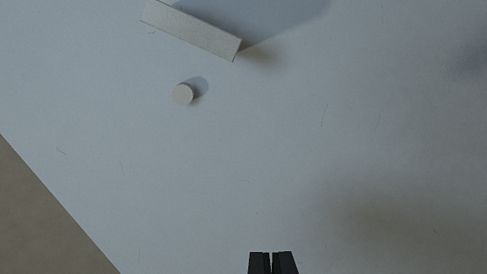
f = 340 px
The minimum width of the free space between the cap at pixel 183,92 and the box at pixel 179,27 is 4 cm.
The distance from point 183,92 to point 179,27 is 8 cm.
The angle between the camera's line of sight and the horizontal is 73°.
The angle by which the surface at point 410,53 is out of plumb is 90°.
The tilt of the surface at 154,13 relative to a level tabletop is 0°.
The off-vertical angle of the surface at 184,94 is 90°.
